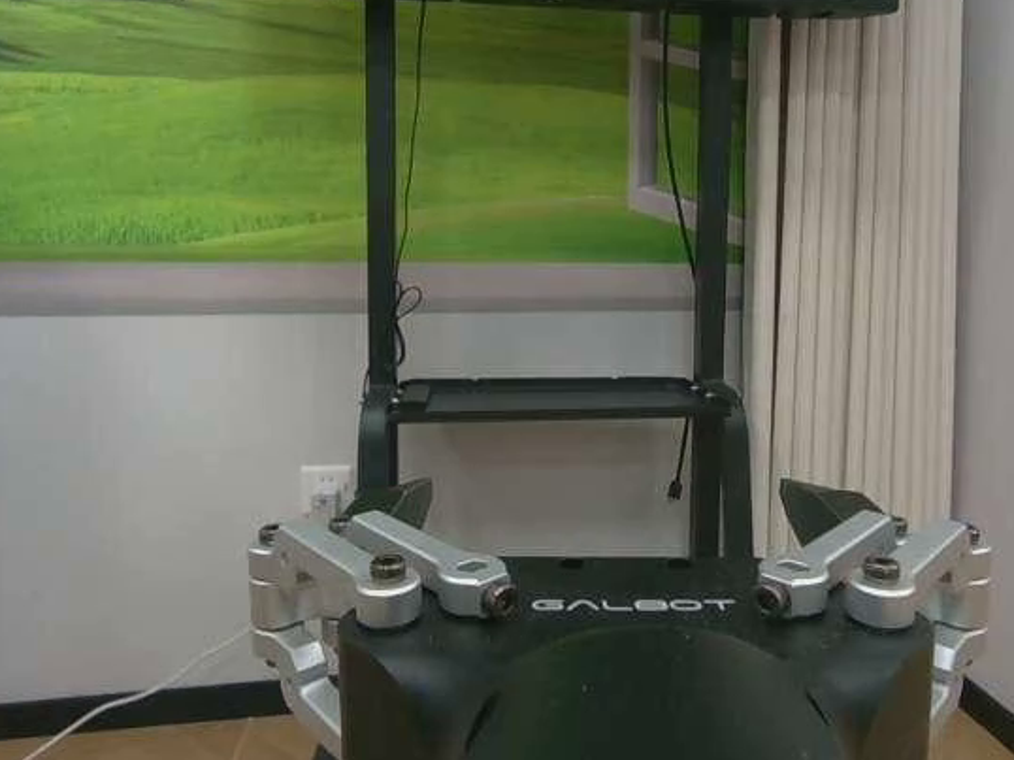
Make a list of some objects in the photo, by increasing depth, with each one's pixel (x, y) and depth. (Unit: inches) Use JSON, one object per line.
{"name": "white wall socket", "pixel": [327, 491], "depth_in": 47.7}
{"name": "black power cord", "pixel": [409, 298], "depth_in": 47.8}

